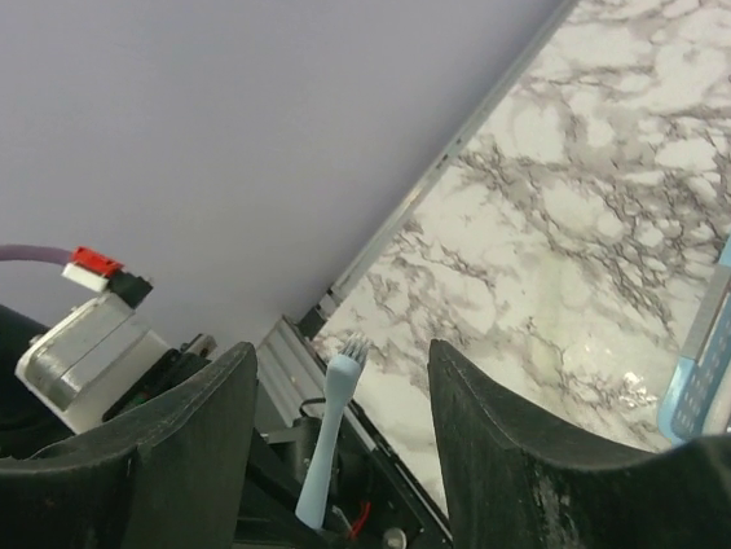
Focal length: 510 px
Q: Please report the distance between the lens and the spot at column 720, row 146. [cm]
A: 51.6
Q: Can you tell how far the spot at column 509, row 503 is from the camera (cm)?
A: 6.5
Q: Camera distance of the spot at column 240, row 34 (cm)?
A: 56.0
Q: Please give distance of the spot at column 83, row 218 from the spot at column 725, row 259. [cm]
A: 62.7
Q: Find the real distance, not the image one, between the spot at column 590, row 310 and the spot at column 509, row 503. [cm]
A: 50.9
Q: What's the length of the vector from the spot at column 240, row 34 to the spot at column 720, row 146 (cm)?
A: 51.9
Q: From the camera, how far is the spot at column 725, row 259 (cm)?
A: 39.5
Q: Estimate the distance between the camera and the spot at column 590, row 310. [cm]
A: 52.6
